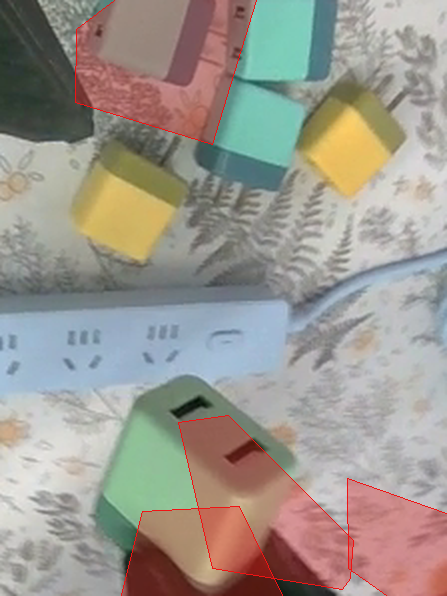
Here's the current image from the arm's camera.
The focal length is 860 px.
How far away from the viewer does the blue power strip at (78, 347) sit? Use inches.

The camera is separated from the blue power strip at (78, 347) by 16.8 inches.

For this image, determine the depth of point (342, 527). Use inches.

Point (342, 527) appears at a camera distance of 23.6 inches.

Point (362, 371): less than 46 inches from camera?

yes

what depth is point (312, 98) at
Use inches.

In camera coordinates, point (312, 98) has a depth of 18.2 inches.

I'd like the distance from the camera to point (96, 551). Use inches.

The scene depth at point (96, 551) is 20.3 inches.

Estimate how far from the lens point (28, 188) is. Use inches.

In this image, the depth of point (28, 188) is roughly 16.4 inches.

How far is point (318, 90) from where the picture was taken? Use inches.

Along the camera's viewing axis, point (318, 90) is 18.2 inches out.

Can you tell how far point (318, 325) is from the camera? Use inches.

Point (318, 325) has a depth from the camera of 20.5 inches.

